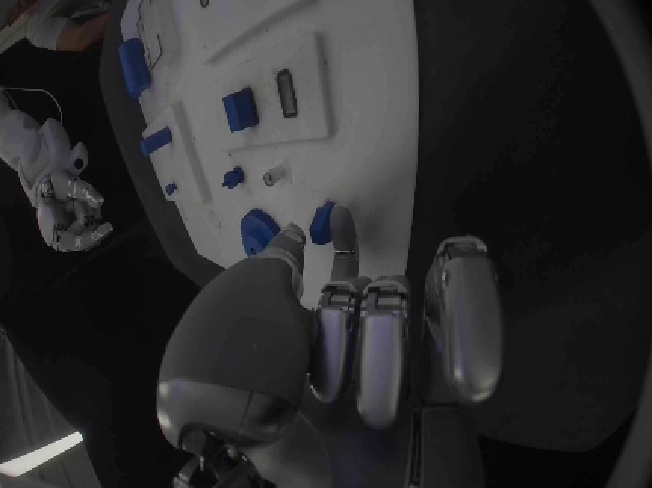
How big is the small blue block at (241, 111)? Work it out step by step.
Physical span ≈ 2.1 cm
Edges: (236, 92), (245, 127)
Span in pixels = √((245 - 236)² + (127 - 92)²) = 36 px
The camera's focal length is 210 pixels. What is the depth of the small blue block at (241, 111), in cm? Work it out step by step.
Depth = focal length × physical span / span in pixels = 210 × 2.1 / 36 = 12.2 cm
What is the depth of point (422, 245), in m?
0.132
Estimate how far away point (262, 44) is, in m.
0.111
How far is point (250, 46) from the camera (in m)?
0.116
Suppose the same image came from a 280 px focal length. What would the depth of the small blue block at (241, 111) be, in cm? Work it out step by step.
Depth = focal length × physical span / span in pixels = 280 × 2.1 / 36 = 16.3 cm
